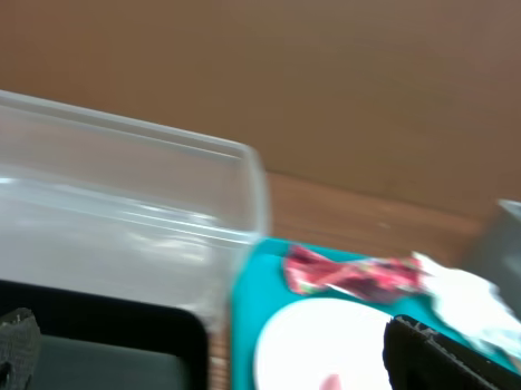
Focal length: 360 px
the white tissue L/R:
right
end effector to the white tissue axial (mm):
209
